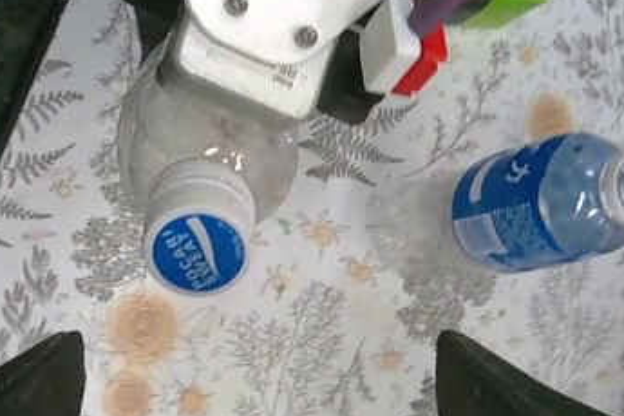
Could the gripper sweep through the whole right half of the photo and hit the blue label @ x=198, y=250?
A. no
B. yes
A. no

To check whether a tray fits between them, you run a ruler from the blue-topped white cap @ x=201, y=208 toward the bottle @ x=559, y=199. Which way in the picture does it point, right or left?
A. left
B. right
B. right

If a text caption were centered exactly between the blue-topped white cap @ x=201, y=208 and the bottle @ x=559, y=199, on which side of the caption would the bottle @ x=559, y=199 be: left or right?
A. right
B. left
A. right

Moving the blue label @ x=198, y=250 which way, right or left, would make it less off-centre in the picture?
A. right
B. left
A. right

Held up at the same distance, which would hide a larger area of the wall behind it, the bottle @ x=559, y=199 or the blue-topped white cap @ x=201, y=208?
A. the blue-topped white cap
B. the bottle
B. the bottle

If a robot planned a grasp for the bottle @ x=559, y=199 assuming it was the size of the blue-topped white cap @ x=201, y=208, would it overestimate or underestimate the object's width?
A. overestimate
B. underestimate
B. underestimate

